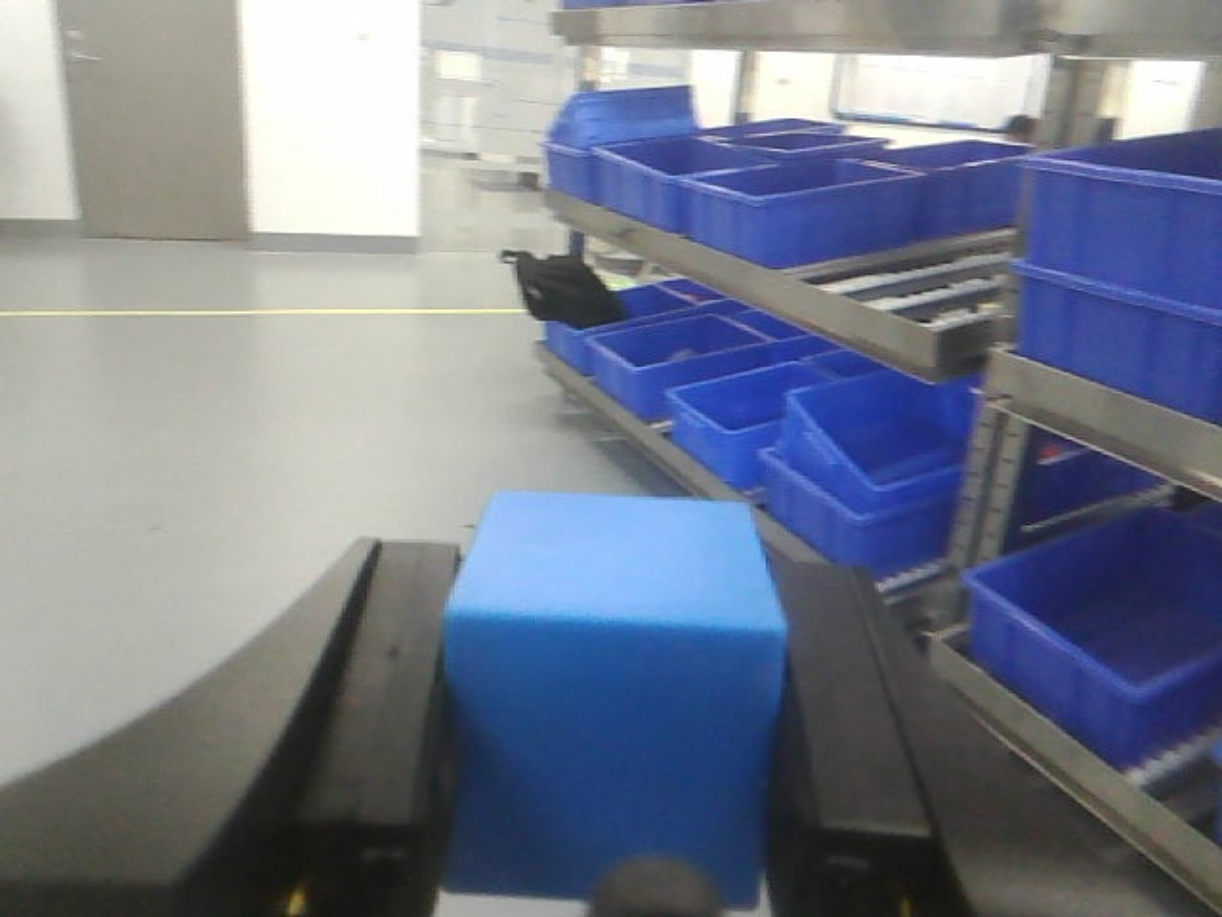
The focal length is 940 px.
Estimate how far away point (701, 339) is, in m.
2.88
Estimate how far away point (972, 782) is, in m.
0.08
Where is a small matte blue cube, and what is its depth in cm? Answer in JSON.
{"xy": [617, 621], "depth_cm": 9.2}
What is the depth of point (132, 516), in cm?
227.9
